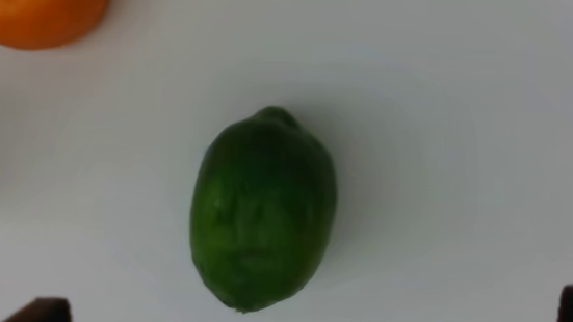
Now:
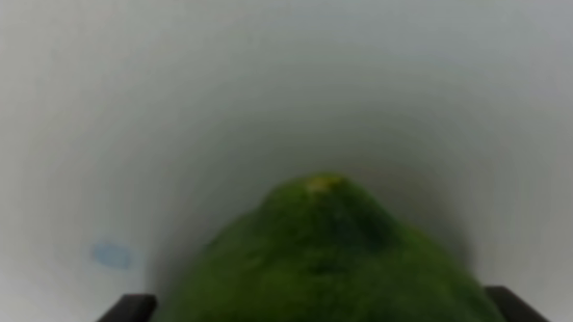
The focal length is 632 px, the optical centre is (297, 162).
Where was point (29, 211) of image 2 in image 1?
[175, 131]
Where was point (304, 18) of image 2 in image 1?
[288, 64]
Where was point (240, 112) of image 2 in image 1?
[261, 99]
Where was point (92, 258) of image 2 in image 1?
[195, 155]
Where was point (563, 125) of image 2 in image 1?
[390, 116]
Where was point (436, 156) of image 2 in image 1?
[337, 124]
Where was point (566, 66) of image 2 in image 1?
[390, 92]
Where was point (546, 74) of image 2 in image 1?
[382, 94]
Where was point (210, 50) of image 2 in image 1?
[253, 74]
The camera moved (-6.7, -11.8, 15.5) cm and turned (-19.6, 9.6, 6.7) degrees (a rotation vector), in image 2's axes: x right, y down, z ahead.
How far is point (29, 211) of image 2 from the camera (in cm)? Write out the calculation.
Match in image 1: (175, 131)
Lens distortion: small
With the camera's turn undone = (175, 131) rotated by (19.6, -9.6, -6.7) degrees = (28, -82)
Shift in y = -82 - 211 = -293 px
Pixels from centre = -82 - 162 = -244 px
Depth = (focal length * move down - pixels from centre * move ahead) / shift = (632 * (-11.8) - (-244) * 15.5) / (-293) = (-7457.6 - (-3782)) / (-293) = -3675.6 / (-293) = 12.5 cm
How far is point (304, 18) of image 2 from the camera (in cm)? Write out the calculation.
Match in image 1: (288, 64)
Lens distortion: small
With the camera's turn undone = (288, 64) rotated by (19.6, -9.6, -6.7) degrees = (145, -176)
Shift in y = -176 - 18 = -194 px
Pixels from centre = -176 - 162 = -338 px
Depth = (focal length * move down - pixels from centre * move ahead) / shift = (632 * (-11.8) - (-338) * 15.5) / (-194) = (-7457.6 - (-5239)) / (-194) = -2218.6 / (-194) = 11.4 cm
